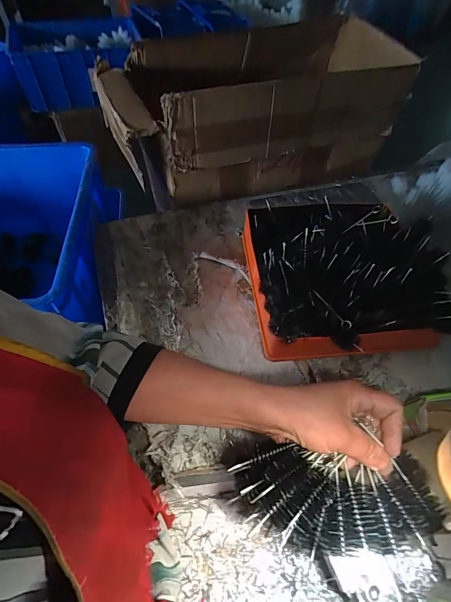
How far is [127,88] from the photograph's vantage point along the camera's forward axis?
1.924 ft

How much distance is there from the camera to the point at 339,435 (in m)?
0.271

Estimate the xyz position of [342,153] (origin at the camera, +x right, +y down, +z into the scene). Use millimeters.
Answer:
(239, -300, 667)

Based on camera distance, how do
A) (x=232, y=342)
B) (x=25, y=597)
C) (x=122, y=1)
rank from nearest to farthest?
(x=25, y=597), (x=232, y=342), (x=122, y=1)

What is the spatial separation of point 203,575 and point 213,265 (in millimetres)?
405

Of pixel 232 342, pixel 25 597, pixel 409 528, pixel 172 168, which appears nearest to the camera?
pixel 25 597

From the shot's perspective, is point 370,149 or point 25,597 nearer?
point 25,597

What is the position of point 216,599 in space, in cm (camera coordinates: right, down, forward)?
(-0.9, 28.3, 31.0)

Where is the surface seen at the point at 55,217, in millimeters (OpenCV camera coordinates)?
(-384, -188, 737)

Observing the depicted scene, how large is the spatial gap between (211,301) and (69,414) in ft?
1.016

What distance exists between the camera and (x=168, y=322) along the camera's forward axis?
0.479 meters

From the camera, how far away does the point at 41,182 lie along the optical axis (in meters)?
0.695

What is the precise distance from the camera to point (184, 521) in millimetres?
342

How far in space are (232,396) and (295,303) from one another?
15.5 cm

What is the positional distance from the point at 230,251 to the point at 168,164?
0.618ft

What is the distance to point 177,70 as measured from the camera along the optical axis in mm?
674

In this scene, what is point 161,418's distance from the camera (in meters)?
0.310

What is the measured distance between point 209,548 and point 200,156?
54.1cm

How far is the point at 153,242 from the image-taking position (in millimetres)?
575

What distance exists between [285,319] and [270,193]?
413 millimetres

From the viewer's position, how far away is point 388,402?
286mm

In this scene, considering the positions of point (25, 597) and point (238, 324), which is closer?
point (25, 597)

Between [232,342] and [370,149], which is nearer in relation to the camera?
[232,342]
